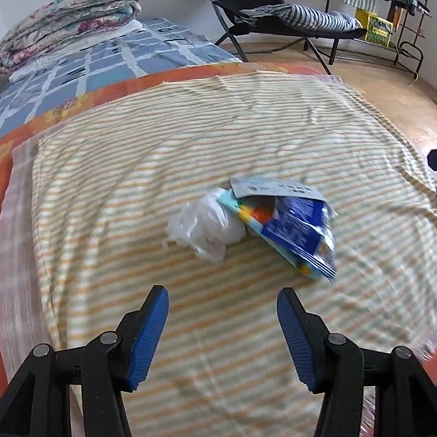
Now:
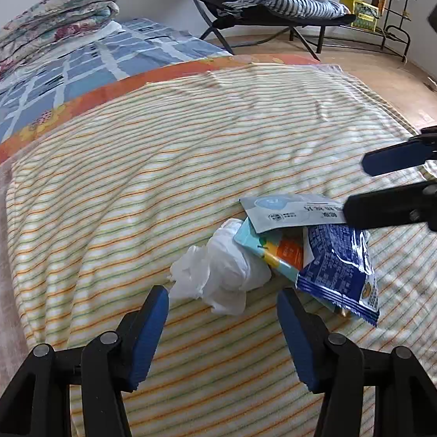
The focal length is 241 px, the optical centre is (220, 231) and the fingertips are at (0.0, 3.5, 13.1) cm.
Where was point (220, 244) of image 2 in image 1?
[206, 201]
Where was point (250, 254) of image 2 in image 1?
[228, 210]
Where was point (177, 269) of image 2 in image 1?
[172, 220]
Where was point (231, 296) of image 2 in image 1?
[213, 247]
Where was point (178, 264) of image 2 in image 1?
[174, 216]
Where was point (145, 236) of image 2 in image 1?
[150, 200]
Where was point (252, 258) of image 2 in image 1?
[229, 213]
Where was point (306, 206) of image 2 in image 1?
[280, 184]
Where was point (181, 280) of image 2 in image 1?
[175, 228]
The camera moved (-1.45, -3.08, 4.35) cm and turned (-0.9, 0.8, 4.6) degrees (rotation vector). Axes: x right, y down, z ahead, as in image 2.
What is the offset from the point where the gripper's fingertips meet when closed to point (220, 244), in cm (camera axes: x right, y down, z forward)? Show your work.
Same point in image 1: (206, 201)
Lens distortion: small
With the camera's turn undone = (206, 201) rotated by (0.9, -0.8, -4.6) degrees = (200, 198)
Parallax in y = 198 - 244 = -46 px
Pixels from centre = 198 - 231 = -33 px
Depth = (focal length * move down - pixels from centre * move ahead) / parallax = (241 * (-3.08) - (-33) * 4.35) / (-46) = (-742.28 - (-143.55)) / (-46) = -598.73 / (-46) = 13.0 cm
Right of the camera = (x - centre x) * depth / focal length = (220 - 220) * 13.0 / 241 = 0.0 cm
Down from the camera = (y - centre y) * depth / focal length = (244 - 231) * 13.0 / 241 = 0.7 cm
Offset = (right, down, depth) - fingertips = (0.0, 0.7, 13.0) - (0.0, 3.5, 13.1) = (0.0, -2.8, -0.1) cm
Would closing now pinch that exact spot? no
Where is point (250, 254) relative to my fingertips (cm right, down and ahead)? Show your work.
Same point in image 1: (228, 210)
Lens distortion: small
With the camera's turn undone = (228, 210) rotated by (0.9, -0.8, -4.6) degrees = (223, 206)
Parallax in y = 206 - 254 = -48 px
Pixels from centre = 206 - 231 = -25 px
Depth = (focal length * move down - pixels from centre * move ahead) / parallax = (241 * (-3.08) - (-25) * 4.35) / (-48) = (-742.28 - (-108.75)) / (-48) = -633.53 / (-48) = 13.2 cm
Right of the camera = (x - centre x) * depth / focal length = (250 - 220) * 13.2 / 241 = 1.6 cm
Down from the camera = (y - centre y) * depth / focal length = (254 - 231) * 13.2 / 241 = 1.3 cm
Offset = (right, down, depth) - fingertips = (1.6, 1.3, 13.2) - (0.0, 3.5, 13.1) = (1.6, -2.2, 0.1) cm
Would closing now pinch that exact spot? no
